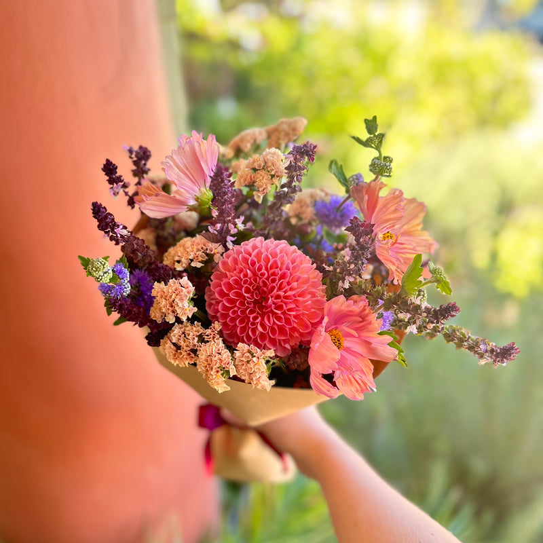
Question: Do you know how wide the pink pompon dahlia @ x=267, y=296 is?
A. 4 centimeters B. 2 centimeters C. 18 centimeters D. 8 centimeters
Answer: D

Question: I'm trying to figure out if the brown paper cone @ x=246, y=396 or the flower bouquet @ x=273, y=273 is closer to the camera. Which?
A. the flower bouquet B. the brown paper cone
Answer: A

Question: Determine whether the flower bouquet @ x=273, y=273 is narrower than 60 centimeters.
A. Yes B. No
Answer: A

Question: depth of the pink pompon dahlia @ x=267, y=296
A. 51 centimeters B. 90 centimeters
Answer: A

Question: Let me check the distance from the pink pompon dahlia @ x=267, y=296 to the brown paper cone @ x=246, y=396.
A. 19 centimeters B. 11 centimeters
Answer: B

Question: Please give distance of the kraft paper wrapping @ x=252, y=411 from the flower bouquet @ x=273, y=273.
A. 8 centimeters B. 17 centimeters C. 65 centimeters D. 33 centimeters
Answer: B

